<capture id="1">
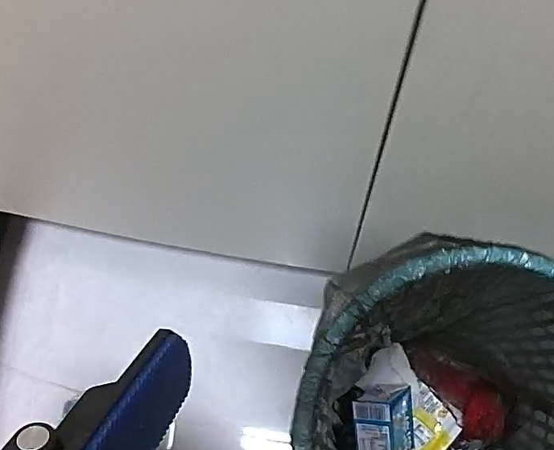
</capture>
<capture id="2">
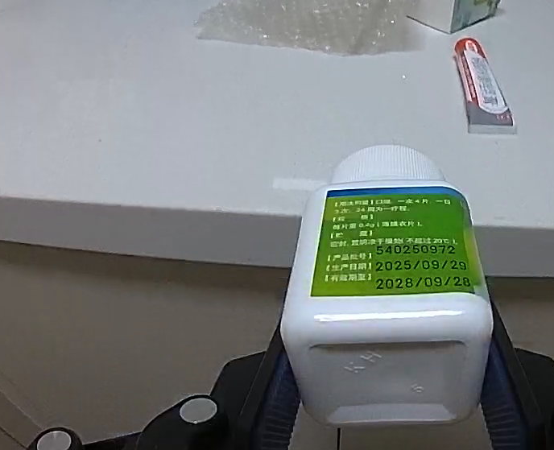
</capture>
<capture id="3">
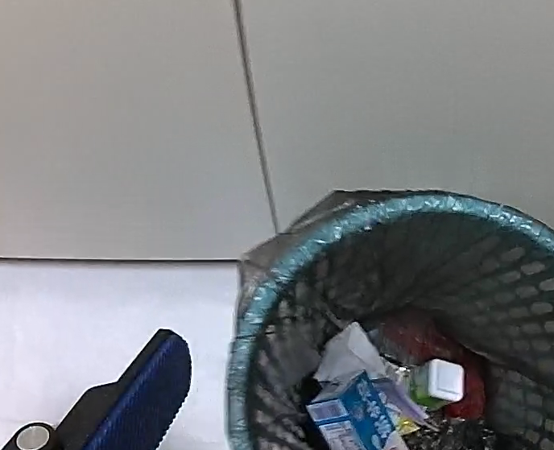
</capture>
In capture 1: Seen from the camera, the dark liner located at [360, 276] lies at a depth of 32.7 cm.
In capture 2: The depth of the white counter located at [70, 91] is 32.0 cm.
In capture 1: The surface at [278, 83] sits 21.0 cm from the camera.
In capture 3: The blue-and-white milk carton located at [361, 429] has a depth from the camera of 42.4 cm.
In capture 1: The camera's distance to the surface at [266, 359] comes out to 55.4 cm.
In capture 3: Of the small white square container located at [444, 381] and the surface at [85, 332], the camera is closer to the small white square container located at [444, 381].
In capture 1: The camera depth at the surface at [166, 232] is 46.2 cm.
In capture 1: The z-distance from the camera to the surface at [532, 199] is 25.6 cm.
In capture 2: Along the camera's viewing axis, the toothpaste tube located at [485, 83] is 27.6 cm out.
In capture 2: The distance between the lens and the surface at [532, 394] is 7.4 cm.
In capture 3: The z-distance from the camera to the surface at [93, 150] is 27.7 cm.
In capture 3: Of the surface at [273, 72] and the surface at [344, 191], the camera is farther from the surface at [344, 191].
